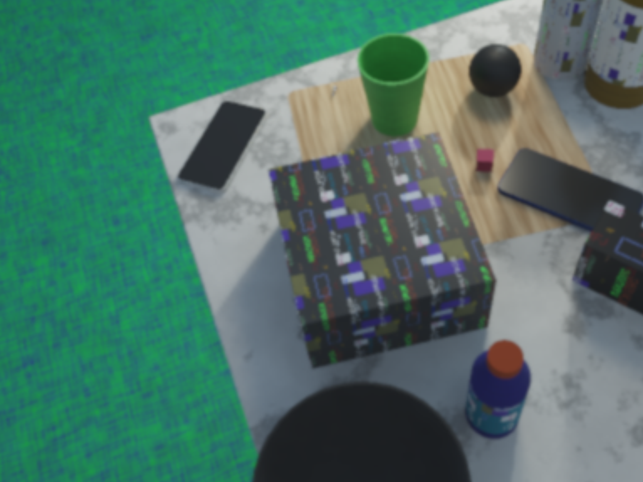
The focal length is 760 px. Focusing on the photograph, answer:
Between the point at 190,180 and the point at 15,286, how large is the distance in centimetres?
105.0

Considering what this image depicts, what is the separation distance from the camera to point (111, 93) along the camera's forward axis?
2.13 metres

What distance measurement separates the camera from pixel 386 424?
2.360ft

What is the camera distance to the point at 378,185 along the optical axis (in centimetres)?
78.5

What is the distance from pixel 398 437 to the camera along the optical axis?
71.8 centimetres

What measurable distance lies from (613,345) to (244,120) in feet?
1.70

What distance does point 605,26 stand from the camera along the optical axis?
86.7 cm

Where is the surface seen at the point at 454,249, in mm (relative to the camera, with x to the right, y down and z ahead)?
(129, 8, 734)

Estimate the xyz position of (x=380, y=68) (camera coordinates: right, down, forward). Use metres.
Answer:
(0.073, -0.213, 0.932)

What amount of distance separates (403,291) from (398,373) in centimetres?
10.8

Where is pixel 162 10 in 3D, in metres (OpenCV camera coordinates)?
(-0.479, -0.694, 2.302)

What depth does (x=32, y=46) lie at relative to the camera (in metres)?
2.27

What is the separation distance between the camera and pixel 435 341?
792 millimetres

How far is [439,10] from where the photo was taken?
2.19m

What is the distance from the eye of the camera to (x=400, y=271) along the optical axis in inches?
28.62
